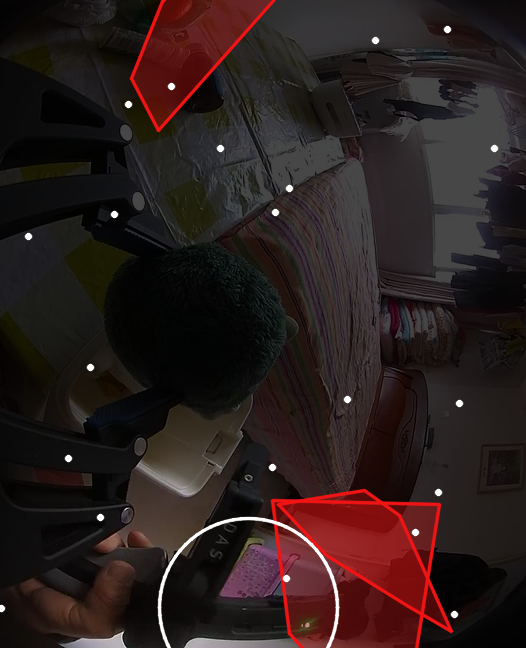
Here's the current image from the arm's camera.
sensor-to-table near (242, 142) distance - 28.2 cm
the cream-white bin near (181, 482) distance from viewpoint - 24.4 cm
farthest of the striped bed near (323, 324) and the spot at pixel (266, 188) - The striped bed near (323, 324)
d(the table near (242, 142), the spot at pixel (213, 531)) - 40.8 cm
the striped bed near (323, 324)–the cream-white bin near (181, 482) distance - 42.7 cm
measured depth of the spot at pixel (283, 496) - 161.0 cm
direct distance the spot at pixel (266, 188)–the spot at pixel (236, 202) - 8.6 cm
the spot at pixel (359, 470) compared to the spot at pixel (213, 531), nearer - The spot at pixel (213, 531)
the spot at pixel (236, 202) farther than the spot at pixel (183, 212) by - 6.7 cm
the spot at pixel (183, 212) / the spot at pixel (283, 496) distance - 204.8 cm
